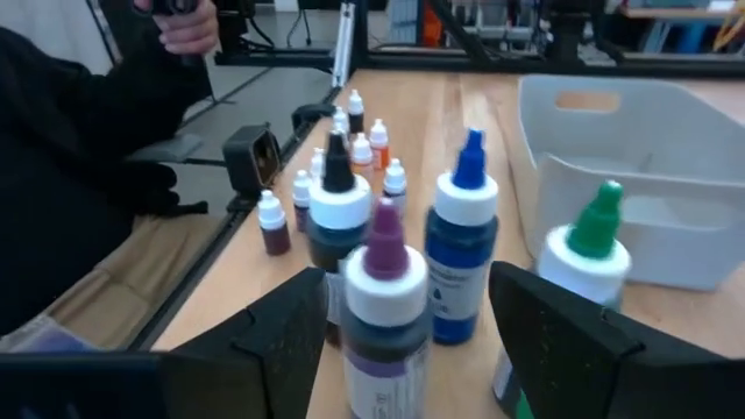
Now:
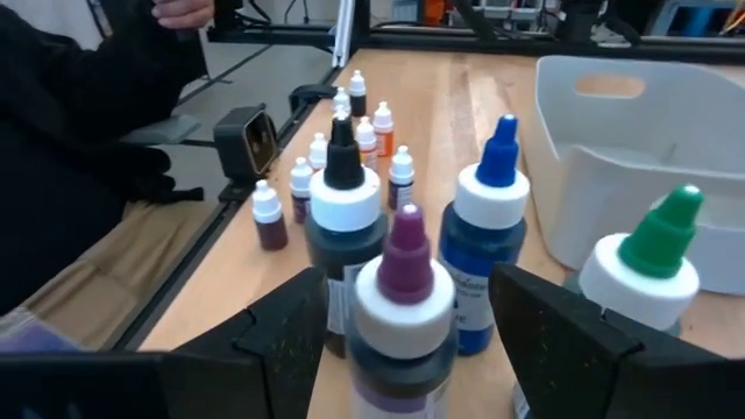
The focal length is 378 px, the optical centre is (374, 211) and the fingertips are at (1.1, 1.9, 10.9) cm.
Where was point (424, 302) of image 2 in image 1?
[400, 278]
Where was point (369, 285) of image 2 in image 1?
[356, 266]
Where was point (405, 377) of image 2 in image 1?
[386, 342]
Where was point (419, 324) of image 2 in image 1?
[396, 295]
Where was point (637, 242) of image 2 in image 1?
[578, 230]
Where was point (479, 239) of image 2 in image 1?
[456, 235]
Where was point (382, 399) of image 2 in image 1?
[368, 363]
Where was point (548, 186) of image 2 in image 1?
[529, 193]
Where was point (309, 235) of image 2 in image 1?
[308, 237]
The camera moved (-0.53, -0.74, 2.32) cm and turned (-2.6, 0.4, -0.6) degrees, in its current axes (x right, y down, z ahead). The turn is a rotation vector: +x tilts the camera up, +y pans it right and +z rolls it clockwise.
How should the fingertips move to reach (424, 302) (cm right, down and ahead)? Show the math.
Same point in image 1: (400, 278)
Lens distortion: small
With the camera's turn undone = (400, 278) rotated by (2.6, -0.4, 0.6) degrees = (397, 261)
Parallax in y = 261 − 302 = -41 px
Pixels from centre = 261 − 211 = 50 px
Depth = (focal length × move down − pixels from centre × move ahead) ÷ parallax = (378 × (-0.74) − 50 × 2.32) ÷ (-41) = (-279.72 − 116) ÷ (-41) = -395.72 ÷ (-41) = 9.7 cm
Right of the camera = (x − centre x) × depth ÷ focal length = (424 − 374) × 9.7 ÷ 378 = 1.3 cm
Down from the camera = (y − centre y) × depth ÷ focal length = (302 − 211) × 9.7 ÷ 378 = 2.3 cm
Offset = (right, down, depth) − fingertips = (1.3, 2.3, 9.7) − (1.1, 1.9, 10.9) = (0.2, 0.4, -1.2) cm
Between the fingers? yes
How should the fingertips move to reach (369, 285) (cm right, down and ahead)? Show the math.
Same point in image 1: (356, 266)
Lens distortion: small
With the camera's turn undone = (356, 266) rotated by (2.6, -0.4, 0.6) degrees = (353, 248)
Parallax in y = 248 − 285 = -37 px
Pixels from centre = 248 − 211 = 37 px
Depth = (focal length × move down − pixels from centre × move ahead) ÷ parallax = (378 × (-0.74) − 37 × 2.32) ÷ (-37) = (-279.72 − 85.84) ÷ (-37) = -365.56 ÷ (-37) = 9.9 cm
Right of the camera = (x − centre x) × depth ÷ focal length = (369 − 374) × 9.9 ÷ 378 = -0.1 cm
Down from the camera = (y − centre y) × depth ÷ focal length = (285 − 211) × 9.9 ÷ 378 = 1.9 cm
Offset = (right, down, depth) − fingertips = (-0.1, 1.9, 9.9) − (1.1, 1.9, 10.9) = (-1.2, 0.0, -1.0) cm
Between the fingers? yes
